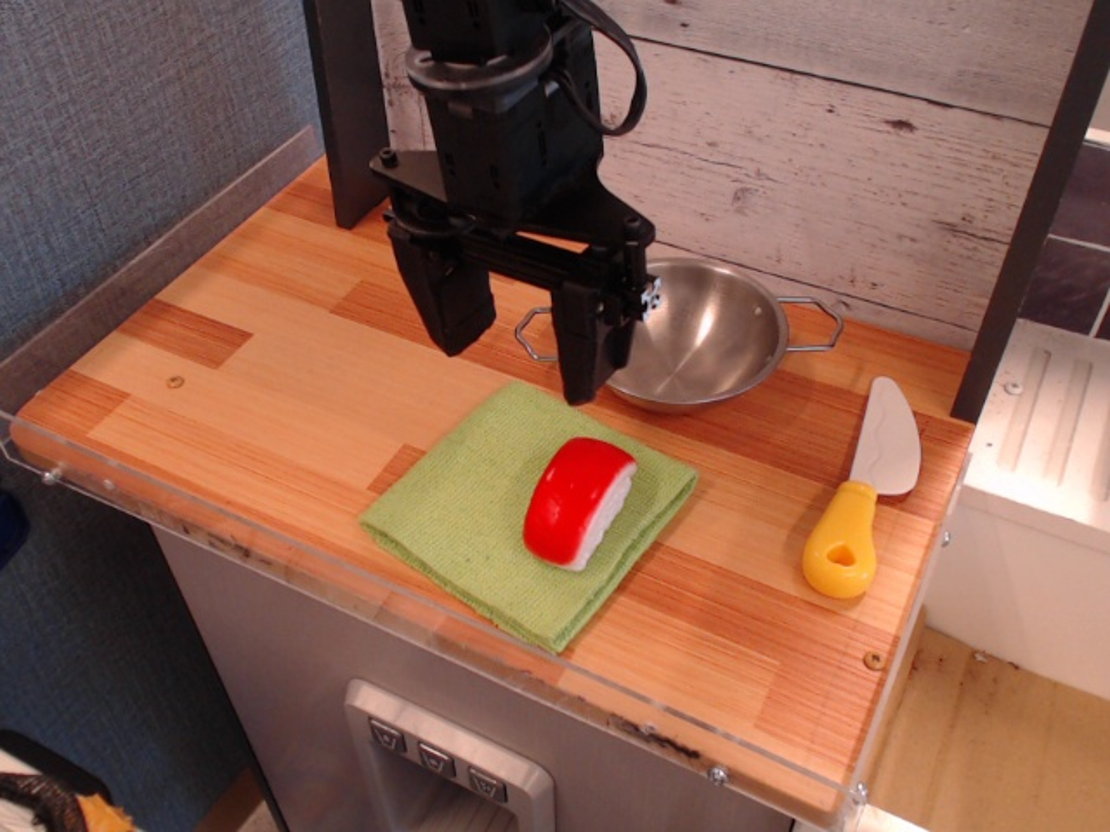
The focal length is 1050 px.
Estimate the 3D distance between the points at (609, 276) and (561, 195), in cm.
2.9
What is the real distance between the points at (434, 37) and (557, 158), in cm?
5.2
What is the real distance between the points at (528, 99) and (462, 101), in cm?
2.1
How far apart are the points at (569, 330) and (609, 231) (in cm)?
3.5
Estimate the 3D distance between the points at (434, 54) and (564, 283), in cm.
7.2
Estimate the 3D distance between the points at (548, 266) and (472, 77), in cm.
6.4
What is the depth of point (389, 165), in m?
0.333
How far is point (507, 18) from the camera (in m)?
0.266
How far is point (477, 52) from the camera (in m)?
0.270
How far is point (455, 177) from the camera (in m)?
0.305
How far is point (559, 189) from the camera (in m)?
0.312
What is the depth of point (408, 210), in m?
0.338
